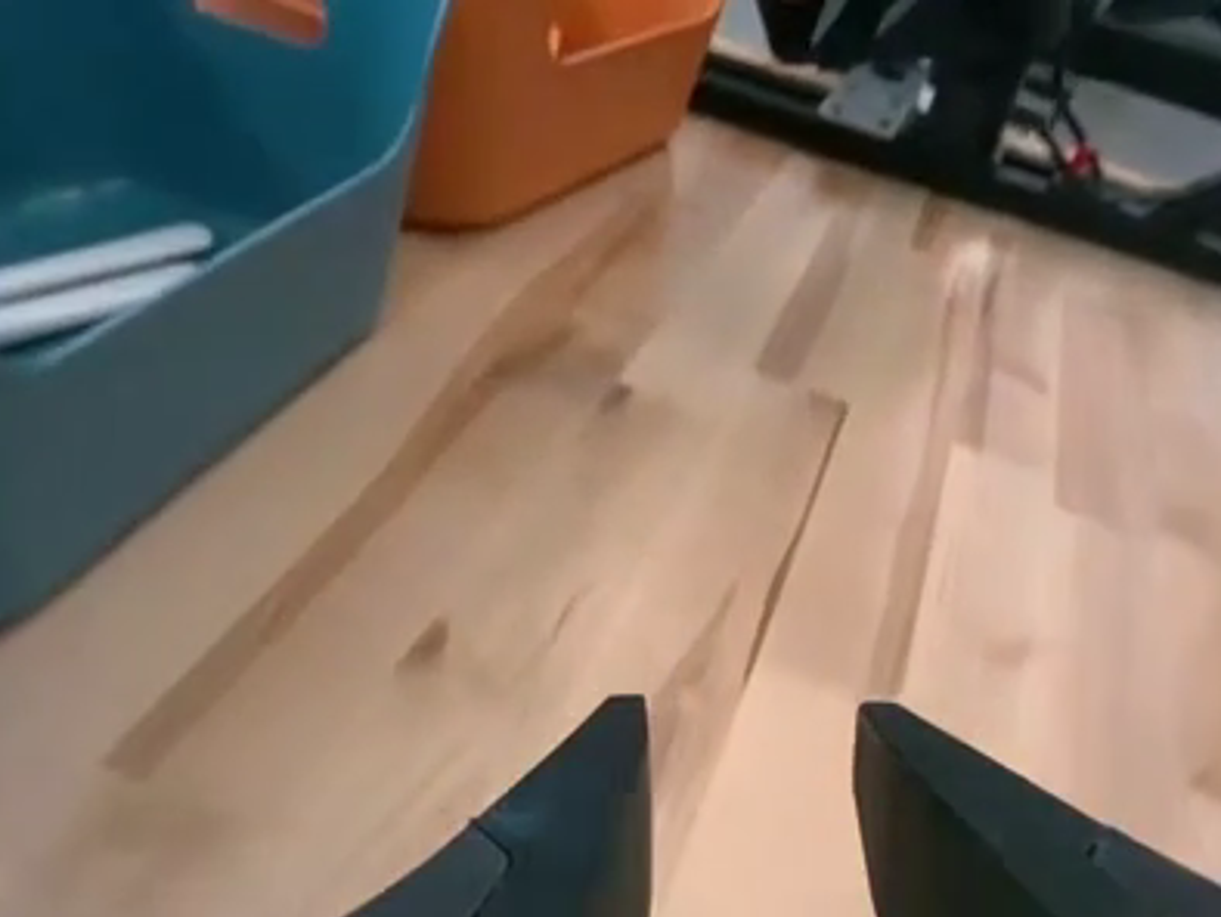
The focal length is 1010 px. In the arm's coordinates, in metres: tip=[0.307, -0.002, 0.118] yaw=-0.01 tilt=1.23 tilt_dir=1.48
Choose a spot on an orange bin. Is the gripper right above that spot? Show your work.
Orange bin: pixel (565, 75)
Going straight down, the gripper lands: below the image
Error right in the image ≈ -0.048 m
Error up in the image ≈ 0.390 m
Image right, in the arm's axes = (cos(yaw), sin(yaw)) = (cos(-0.01), sin(-0.01)) = (1.000, -0.010)
Image up, in the arm's axes = (-sin(yaw), cos(yaw)) = (0.010, 1.000)
Move = error right * image right + error up * image up = -0.048 * (1.000, -0.010) + 0.390 * (0.010, 1.000) = (-0.044, 0.390) m
Target = tip + move = (0.307, -0.002) + (-0.044, 0.390) = (0.263, 0.388) m
Length of the move = sqrt((-0.044)^2 + 0.390^2) = 0.392 m
Lined up (within 0.02 m)? 0.392 >= 0.02, so no
